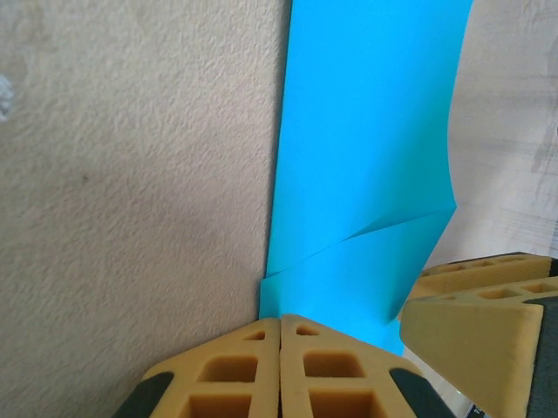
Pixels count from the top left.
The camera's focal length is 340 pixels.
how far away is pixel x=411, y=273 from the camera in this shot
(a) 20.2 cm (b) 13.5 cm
(b) 13.5 cm

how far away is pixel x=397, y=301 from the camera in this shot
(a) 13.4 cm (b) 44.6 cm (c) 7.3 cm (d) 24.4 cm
(a) 13.4 cm

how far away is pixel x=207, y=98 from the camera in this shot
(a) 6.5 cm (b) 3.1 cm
(a) 6.5 cm

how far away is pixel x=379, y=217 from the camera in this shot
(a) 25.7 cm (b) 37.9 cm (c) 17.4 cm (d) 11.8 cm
(d) 11.8 cm

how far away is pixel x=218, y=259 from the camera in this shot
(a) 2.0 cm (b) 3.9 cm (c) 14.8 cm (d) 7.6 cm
(d) 7.6 cm

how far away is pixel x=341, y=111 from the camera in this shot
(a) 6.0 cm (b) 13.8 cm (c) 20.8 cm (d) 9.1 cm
(d) 9.1 cm

